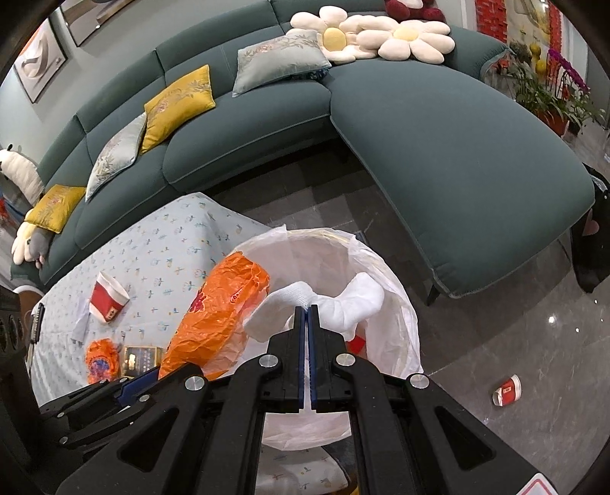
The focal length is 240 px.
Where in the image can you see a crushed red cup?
[507,390]

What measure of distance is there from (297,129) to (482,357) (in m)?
0.980

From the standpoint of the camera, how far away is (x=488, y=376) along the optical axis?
47.7 centimetres

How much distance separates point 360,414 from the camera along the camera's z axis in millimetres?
54

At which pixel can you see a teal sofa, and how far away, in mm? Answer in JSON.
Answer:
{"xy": [438, 152], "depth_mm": 414}

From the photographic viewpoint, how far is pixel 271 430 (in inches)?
7.25

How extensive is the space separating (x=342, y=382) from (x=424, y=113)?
0.658 metres

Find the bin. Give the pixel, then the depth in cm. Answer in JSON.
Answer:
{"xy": [396, 305], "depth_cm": 22.3}

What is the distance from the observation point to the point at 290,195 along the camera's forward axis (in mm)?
1006

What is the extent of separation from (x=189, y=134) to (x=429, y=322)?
1.082 meters

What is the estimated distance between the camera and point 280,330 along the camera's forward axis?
12.8 centimetres

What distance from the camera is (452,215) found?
36.7 centimetres

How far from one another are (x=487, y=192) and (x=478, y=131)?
21.6cm

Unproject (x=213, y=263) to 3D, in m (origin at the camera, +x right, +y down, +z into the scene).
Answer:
(-0.152, 0.013, 0.366)

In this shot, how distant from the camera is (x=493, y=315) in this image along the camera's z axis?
56.1 cm

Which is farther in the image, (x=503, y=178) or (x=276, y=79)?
(x=276, y=79)

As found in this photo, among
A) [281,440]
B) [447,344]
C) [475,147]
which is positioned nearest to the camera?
[281,440]

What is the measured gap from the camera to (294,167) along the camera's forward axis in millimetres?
1098

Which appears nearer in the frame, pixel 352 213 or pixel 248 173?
pixel 352 213

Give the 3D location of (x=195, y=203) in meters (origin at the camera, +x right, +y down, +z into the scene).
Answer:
(-0.224, -0.106, 0.433)
